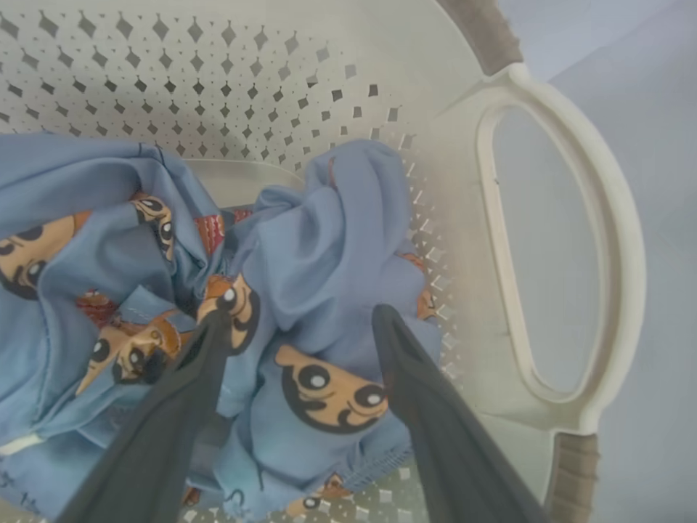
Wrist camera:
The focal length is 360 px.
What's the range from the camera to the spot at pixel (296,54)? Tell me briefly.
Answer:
The spot at pixel (296,54) sits 0.135 metres from the camera.
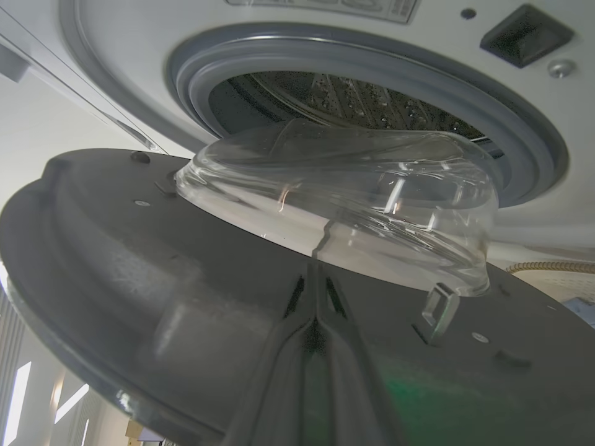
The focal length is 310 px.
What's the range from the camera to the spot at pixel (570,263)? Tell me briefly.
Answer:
The spot at pixel (570,263) sits 0.377 metres from the camera.
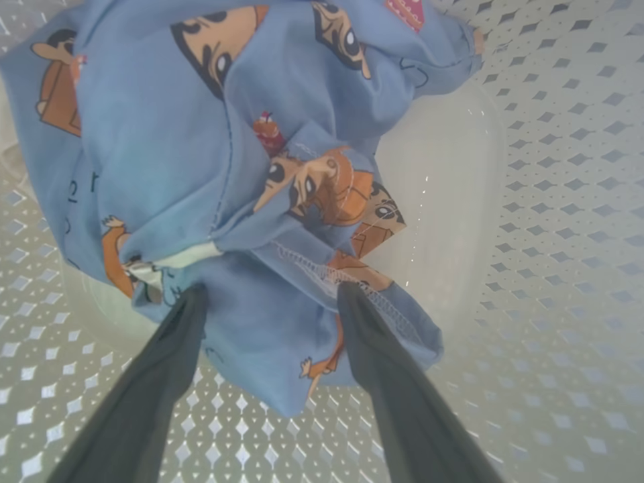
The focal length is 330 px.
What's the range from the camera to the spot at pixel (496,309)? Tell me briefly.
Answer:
The spot at pixel (496,309) sits 0.201 metres from the camera.
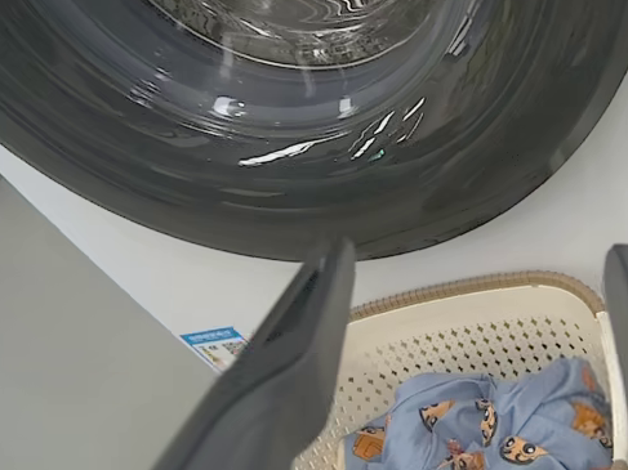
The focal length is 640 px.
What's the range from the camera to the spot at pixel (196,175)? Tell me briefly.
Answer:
The spot at pixel (196,175) sits 0.462 metres from the camera.
